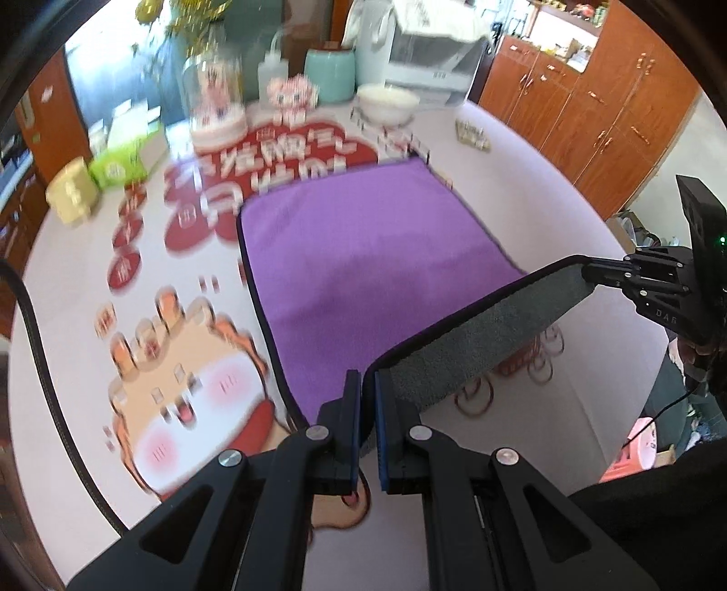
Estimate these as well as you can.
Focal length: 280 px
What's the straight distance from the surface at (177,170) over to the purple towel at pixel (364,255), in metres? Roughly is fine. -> 0.35 m
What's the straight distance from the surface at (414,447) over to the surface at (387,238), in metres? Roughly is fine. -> 0.26 m
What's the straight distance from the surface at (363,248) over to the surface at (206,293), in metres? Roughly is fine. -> 0.17 m
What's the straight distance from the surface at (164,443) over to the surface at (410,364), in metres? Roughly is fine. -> 0.22 m
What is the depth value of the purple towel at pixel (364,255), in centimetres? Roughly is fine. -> 28 cm
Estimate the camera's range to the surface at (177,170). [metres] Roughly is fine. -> 0.34 m
